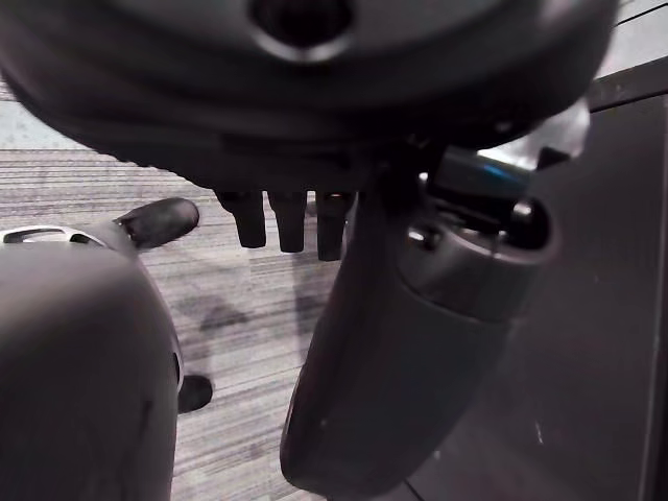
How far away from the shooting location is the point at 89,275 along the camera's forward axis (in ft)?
0.340

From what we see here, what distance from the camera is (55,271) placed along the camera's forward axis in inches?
3.88

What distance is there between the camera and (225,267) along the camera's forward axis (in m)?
0.628

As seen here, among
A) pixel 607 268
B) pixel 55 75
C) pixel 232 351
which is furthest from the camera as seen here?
pixel 232 351

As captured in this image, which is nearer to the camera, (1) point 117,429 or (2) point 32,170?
(1) point 117,429

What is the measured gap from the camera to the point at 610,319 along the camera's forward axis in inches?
6.82

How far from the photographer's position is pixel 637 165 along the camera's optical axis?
0.153 metres

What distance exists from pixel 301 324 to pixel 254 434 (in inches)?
10.52

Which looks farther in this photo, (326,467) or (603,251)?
(603,251)

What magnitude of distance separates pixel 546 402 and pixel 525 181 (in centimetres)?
22.6

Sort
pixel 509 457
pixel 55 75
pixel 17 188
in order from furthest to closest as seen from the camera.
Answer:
pixel 17 188, pixel 509 457, pixel 55 75

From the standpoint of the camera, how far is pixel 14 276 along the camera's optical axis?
0.298 ft

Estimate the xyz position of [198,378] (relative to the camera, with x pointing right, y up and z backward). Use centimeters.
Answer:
(-27.0, -23.8, -62.7)

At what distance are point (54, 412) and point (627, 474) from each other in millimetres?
270

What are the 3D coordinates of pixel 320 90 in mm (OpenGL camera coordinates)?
(-2, 25, -46)

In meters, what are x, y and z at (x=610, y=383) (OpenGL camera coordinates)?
(0.158, -0.071, -0.177)

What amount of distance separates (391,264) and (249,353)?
2.216 feet

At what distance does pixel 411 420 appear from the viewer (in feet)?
0.226

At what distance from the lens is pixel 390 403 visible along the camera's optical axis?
6.8cm

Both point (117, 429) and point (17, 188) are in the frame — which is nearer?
point (117, 429)

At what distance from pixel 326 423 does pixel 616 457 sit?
0.208 meters

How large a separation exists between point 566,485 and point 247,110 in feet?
0.959

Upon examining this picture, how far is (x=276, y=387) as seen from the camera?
0.714 meters
